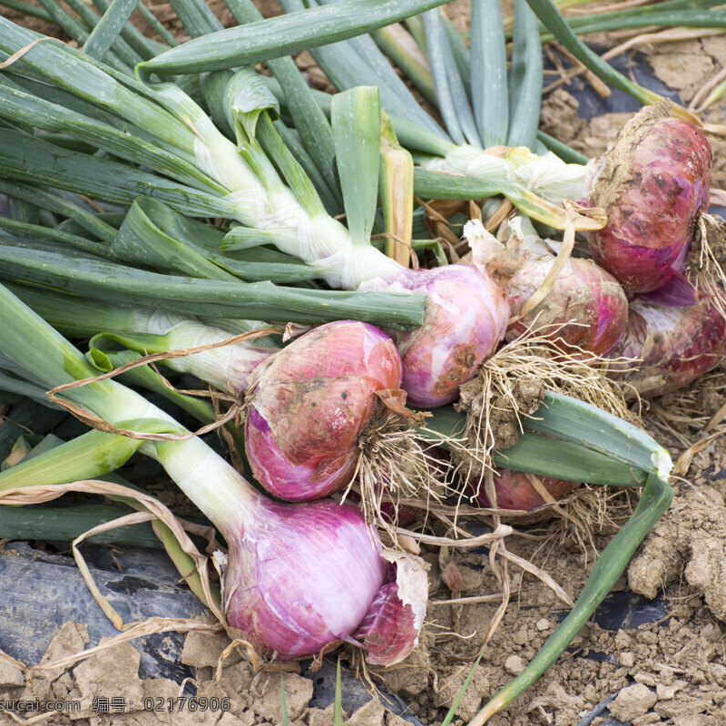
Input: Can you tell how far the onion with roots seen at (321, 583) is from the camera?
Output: The camera is 44.4 centimetres from the onion with roots seen at (321, 583).
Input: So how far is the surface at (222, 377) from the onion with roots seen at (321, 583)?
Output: It's about 11.4 centimetres.
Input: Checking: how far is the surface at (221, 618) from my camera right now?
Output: Estimated at 46.1 centimetres.
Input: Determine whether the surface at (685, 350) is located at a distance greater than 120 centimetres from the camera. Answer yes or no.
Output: No
